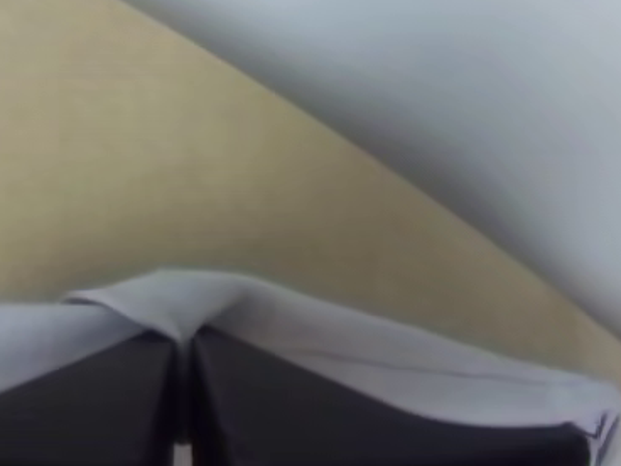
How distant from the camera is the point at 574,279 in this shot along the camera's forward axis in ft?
2.374

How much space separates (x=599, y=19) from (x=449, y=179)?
0.228 metres

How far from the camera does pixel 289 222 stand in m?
0.222

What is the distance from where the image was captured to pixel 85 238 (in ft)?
0.516

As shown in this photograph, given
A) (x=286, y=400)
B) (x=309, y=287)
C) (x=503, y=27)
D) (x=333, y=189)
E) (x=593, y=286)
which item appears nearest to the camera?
(x=286, y=400)

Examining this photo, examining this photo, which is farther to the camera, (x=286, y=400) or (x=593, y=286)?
(x=593, y=286)

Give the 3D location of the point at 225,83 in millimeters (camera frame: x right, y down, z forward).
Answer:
(-35, -63, 238)

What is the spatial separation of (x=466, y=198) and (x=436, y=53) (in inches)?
7.50

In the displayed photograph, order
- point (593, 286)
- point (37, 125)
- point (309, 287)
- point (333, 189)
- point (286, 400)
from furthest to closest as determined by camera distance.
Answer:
point (593, 286)
point (333, 189)
point (309, 287)
point (37, 125)
point (286, 400)

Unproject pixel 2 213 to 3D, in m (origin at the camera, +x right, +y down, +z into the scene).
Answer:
(-0.083, -0.004, 0.141)

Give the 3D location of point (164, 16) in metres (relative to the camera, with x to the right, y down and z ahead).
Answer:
(-0.116, -0.179, 0.445)

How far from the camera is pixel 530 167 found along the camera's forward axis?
0.568 meters

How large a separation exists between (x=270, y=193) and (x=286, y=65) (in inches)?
11.43

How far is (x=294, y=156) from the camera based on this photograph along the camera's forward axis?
0.806 ft

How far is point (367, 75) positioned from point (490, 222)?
0.248 metres

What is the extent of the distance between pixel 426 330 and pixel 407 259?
0.037 metres

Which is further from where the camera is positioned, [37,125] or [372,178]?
[372,178]

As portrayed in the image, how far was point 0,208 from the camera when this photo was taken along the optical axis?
142 millimetres

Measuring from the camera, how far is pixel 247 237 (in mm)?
203

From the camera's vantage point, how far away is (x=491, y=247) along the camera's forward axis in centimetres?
34.1

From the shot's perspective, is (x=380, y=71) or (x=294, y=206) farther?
(x=380, y=71)

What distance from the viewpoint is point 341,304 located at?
21.7 centimetres

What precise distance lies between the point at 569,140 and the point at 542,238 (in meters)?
0.155
